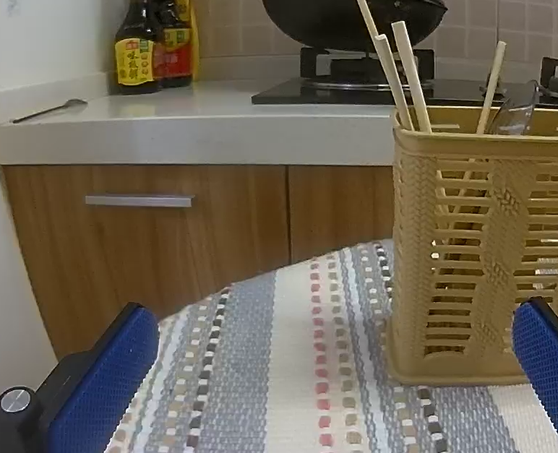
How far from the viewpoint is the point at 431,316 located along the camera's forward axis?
219 mm

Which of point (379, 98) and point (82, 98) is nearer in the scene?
point (379, 98)

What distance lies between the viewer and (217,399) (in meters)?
0.241

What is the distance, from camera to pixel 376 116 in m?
0.417

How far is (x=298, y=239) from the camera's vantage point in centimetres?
49.2

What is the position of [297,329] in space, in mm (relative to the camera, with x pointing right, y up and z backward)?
(11, -70, -297)

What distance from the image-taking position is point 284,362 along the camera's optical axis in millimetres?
267

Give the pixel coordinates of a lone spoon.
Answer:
(46, 111)

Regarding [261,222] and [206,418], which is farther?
[261,222]

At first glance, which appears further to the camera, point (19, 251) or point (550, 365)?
point (19, 251)

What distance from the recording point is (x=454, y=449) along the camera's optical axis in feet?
0.624

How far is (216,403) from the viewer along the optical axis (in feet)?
0.782

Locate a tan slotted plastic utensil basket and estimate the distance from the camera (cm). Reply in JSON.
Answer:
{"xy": [546, 253], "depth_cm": 18.7}

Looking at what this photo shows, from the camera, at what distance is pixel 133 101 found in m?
0.629

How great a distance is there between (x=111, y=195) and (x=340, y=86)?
1.178 feet

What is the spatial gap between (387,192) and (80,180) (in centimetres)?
36.2

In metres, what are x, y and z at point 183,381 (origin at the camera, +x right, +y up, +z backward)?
(-0.059, -0.094, -0.256)

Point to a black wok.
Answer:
[352, 11]

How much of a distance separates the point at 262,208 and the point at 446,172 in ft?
1.034

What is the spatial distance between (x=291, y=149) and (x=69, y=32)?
19.21 inches
